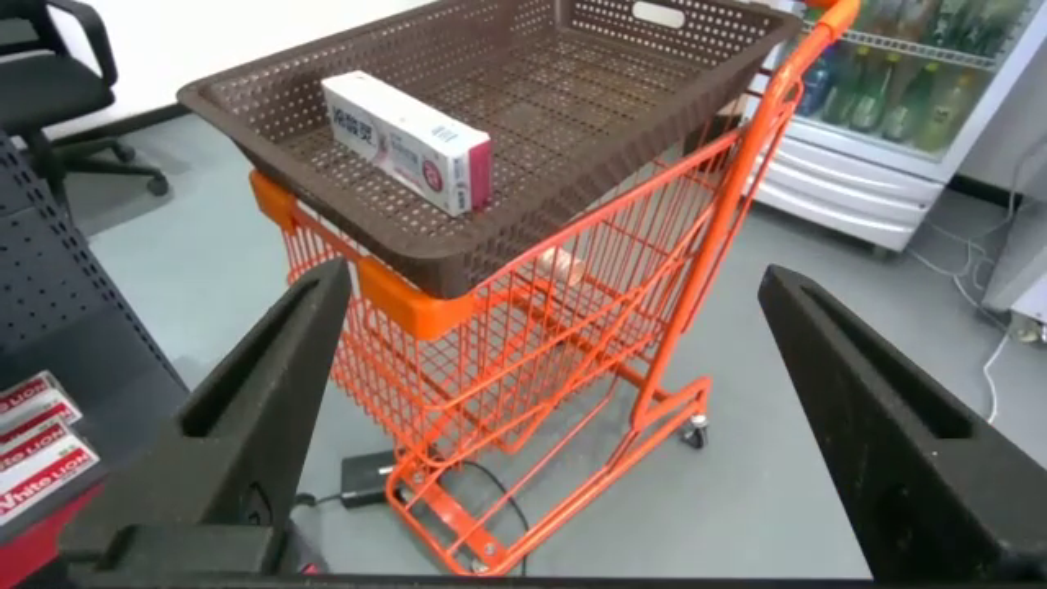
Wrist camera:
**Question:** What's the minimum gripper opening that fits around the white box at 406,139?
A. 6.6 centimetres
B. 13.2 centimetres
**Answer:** A.

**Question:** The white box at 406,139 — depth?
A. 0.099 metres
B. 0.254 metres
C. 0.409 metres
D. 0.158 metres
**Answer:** C.

